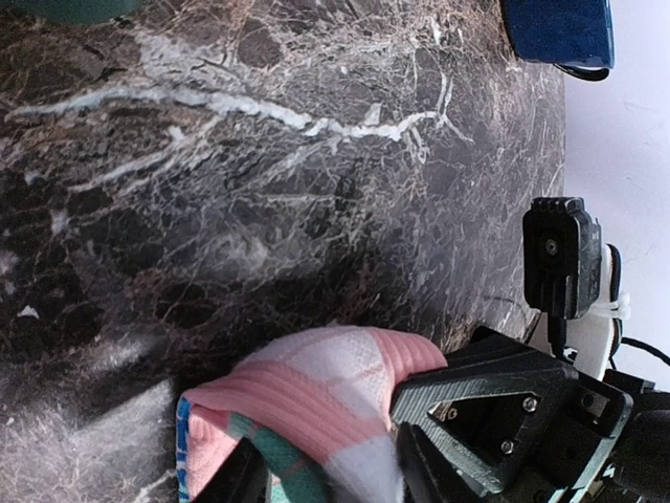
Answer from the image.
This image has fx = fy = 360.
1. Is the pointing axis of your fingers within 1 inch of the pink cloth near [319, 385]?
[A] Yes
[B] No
A
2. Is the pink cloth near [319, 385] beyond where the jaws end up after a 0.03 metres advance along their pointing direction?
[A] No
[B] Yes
A
